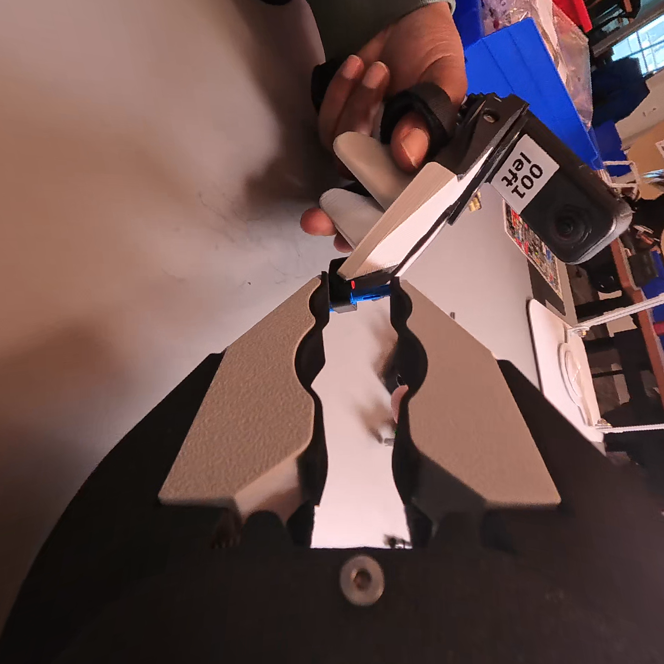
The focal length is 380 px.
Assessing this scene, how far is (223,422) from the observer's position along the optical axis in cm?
7.9

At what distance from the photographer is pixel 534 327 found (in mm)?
435

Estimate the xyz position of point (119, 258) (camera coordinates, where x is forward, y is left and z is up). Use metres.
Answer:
(0.148, 0.079, 0.028)

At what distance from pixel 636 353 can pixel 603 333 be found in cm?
70.5

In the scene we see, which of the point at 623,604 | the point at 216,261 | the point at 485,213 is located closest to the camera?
the point at 623,604

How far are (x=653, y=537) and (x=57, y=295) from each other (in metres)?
0.17

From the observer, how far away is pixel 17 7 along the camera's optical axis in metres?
0.14

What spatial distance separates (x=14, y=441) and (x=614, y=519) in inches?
5.84

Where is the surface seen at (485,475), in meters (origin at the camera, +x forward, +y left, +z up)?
(0.066, -0.027, -0.025)

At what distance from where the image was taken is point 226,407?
3.25 inches

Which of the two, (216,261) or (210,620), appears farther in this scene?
(216,261)

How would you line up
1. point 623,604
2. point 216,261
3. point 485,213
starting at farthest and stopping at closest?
point 485,213 > point 216,261 > point 623,604

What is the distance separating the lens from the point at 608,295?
8.168 feet

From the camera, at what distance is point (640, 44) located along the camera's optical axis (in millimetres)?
4361

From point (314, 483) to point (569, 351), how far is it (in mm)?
519

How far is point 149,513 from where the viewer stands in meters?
0.07

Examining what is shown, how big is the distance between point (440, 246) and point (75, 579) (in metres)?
0.32

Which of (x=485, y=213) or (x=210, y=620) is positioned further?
(x=485, y=213)

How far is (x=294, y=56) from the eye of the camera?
248mm

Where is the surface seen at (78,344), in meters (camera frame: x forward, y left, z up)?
(0.133, 0.083, -0.003)

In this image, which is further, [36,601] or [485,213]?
[485,213]

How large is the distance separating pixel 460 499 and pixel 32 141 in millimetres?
173

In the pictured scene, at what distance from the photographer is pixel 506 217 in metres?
0.47
